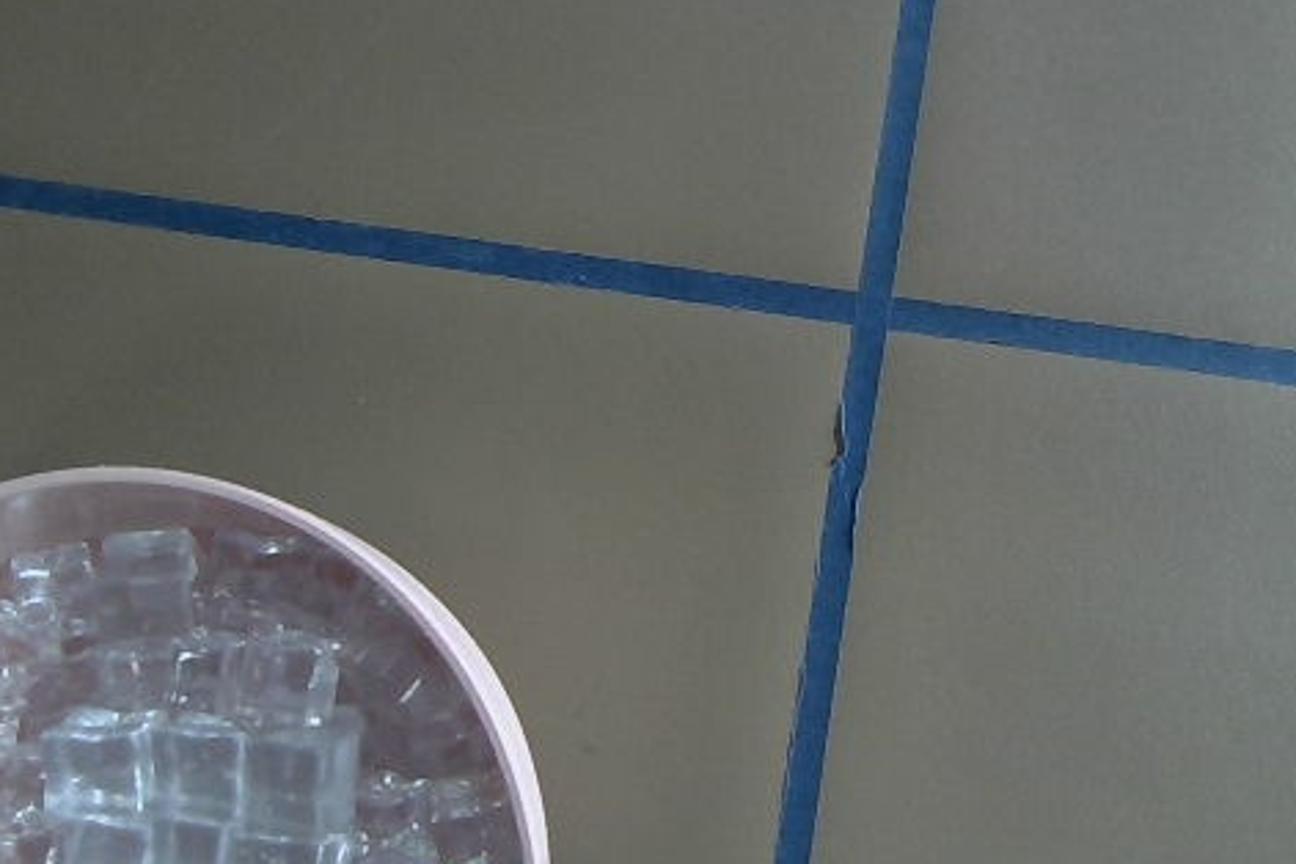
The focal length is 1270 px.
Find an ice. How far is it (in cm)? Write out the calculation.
Position in the image: (298, 766)
Endpoints: (249, 765), (356, 776)
Apparent size = sqrt((356 - 249)^2 + (776 - 765)^2) = 108 px
Real size ≈ 2.7 cm
Distance from the camera = focal length * real size / apparent size = 1270 * 2.7 / 108 = 31.8 cm
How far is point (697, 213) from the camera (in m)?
0.385
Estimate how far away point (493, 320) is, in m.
0.386
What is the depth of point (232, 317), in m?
0.392
